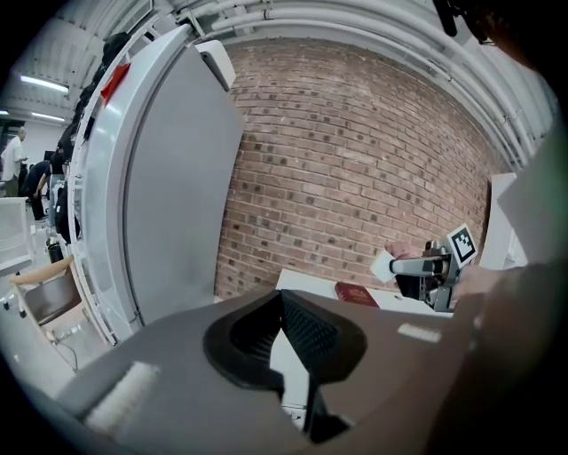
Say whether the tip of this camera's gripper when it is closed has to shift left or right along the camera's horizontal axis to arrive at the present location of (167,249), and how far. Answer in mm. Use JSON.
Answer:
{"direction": "left", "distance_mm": 403}

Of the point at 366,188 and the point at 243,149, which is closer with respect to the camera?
the point at 366,188

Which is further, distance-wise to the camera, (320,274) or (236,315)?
(320,274)

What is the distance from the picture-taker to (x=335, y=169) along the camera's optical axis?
656 millimetres

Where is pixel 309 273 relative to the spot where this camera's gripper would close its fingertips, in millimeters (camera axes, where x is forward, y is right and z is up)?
(634, 148, -221)

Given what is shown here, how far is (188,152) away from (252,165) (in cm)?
39.6

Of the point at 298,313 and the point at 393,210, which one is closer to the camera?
the point at 298,313

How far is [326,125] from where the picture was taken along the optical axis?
63.1cm

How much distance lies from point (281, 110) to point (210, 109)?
1.535ft

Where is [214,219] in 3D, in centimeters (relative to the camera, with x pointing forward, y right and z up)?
(62.7, -34.0, 3.0)

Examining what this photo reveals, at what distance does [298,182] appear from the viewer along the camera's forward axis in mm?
691

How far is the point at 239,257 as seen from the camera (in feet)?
2.60

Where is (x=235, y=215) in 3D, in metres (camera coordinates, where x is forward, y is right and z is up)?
(0.762, -0.275, 0.062)

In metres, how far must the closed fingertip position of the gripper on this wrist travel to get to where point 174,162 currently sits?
0.47

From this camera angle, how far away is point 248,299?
3.21 inches

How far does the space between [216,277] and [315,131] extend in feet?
3.63

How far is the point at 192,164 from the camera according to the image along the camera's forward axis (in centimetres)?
39.2

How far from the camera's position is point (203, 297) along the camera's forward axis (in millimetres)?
661

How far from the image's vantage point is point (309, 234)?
71.6 cm

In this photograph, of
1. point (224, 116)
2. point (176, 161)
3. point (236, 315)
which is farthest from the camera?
point (224, 116)

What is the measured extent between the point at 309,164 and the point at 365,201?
0.36 metres

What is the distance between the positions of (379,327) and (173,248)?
22.27 inches

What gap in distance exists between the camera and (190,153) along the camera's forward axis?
0.37 m

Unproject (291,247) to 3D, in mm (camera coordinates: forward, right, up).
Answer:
(739, 51, -120)

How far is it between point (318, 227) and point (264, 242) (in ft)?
1.03

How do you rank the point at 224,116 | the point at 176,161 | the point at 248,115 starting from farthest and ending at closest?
the point at 248,115 > the point at 224,116 > the point at 176,161

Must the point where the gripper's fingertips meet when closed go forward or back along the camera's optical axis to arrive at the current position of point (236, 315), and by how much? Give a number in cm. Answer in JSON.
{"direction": "back", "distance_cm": 5.2}
